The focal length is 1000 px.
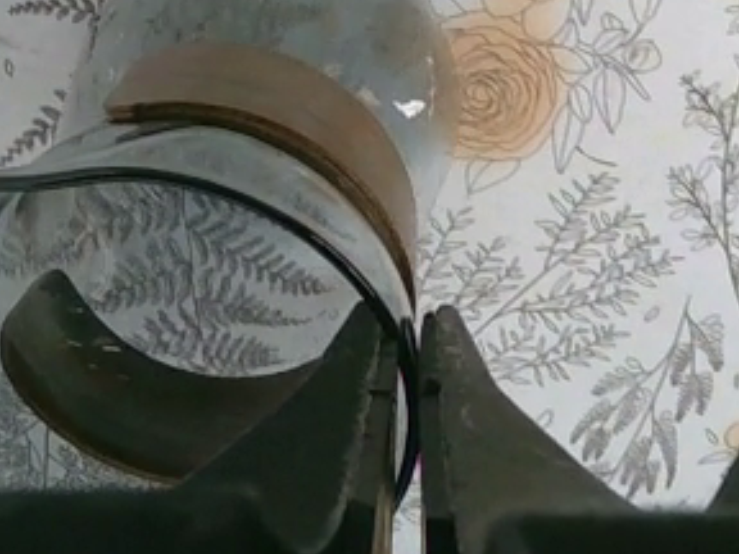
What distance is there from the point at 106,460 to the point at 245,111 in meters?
0.060

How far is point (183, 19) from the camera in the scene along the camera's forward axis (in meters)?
0.234

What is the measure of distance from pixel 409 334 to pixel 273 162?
0.045 metres

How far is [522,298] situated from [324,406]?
0.634 ft

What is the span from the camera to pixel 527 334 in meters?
0.291

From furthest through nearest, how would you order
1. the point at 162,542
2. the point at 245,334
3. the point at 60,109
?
the point at 245,334, the point at 60,109, the point at 162,542

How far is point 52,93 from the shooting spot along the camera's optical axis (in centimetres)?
25.9

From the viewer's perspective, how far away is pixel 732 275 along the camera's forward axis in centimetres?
27.8

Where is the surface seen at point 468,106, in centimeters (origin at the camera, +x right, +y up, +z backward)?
(2.6, 4.4, -25.6)

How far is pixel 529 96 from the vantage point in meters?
0.254

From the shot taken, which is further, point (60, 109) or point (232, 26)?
point (60, 109)

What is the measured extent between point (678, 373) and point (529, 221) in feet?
0.225

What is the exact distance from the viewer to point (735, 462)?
31.5 cm

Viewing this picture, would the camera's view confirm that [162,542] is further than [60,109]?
No

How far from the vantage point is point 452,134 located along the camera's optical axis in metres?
0.260

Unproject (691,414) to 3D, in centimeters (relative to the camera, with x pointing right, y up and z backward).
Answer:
(9.8, -4.1, -30.3)

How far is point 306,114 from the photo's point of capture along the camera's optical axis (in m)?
0.165

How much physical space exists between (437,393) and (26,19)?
0.624ft

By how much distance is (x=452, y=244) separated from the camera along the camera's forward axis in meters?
0.277

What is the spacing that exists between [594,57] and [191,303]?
13.3cm

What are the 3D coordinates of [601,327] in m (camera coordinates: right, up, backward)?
(0.067, -0.014, -0.288)

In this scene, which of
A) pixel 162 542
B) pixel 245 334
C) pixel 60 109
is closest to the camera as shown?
pixel 162 542
